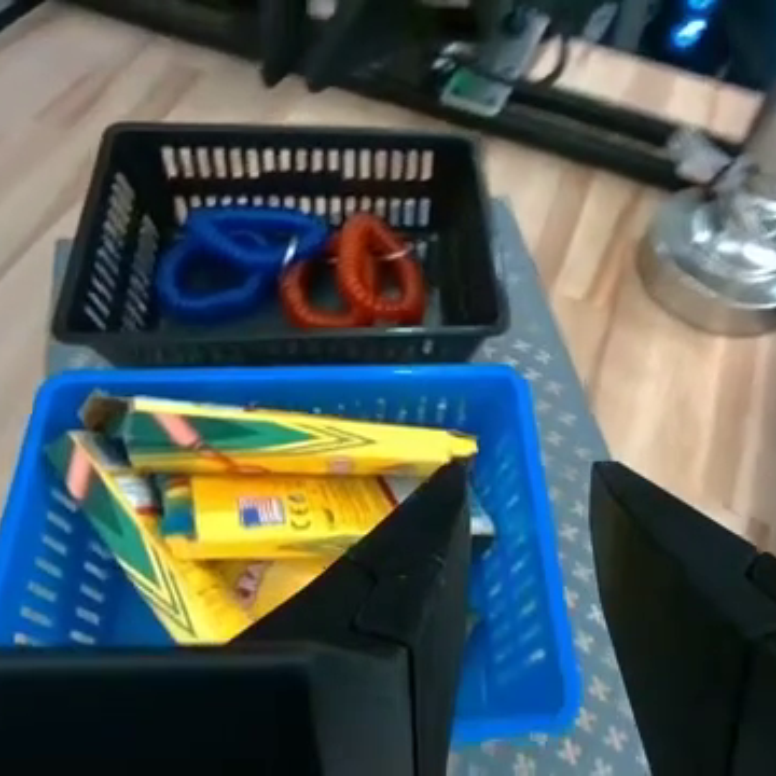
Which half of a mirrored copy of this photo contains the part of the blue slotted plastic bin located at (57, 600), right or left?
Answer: Right
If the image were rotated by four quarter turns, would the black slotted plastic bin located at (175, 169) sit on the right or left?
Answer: Left
